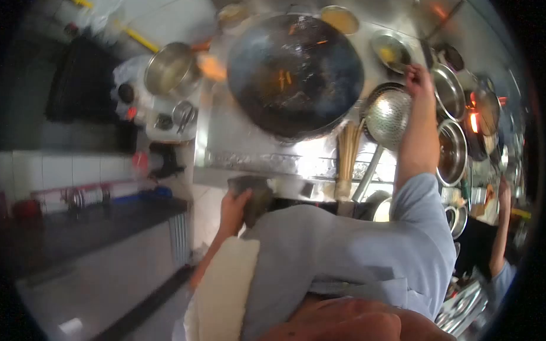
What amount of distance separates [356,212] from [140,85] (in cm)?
156.3

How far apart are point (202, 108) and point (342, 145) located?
1.925 ft

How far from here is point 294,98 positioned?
23.43 inches

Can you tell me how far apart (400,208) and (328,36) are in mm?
607

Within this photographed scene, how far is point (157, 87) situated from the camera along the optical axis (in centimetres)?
72.2

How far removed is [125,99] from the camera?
2.727 ft

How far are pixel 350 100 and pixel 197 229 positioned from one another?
1.435 m

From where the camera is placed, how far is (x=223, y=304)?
0.598ft

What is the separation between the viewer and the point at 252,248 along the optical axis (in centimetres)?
30.3

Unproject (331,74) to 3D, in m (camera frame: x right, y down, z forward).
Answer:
(0.209, -0.329, 0.542)

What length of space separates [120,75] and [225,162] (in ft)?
3.301

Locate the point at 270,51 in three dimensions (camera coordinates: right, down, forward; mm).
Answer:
(-4, -420, 542)

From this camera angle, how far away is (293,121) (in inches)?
24.76

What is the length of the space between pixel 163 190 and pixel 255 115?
3.642ft

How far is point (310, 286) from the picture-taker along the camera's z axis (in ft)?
0.602

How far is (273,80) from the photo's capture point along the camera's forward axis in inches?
22.77

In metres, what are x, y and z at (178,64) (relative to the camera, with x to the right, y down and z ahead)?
(-0.428, -0.485, 0.641)

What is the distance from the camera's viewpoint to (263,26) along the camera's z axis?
20.01 inches
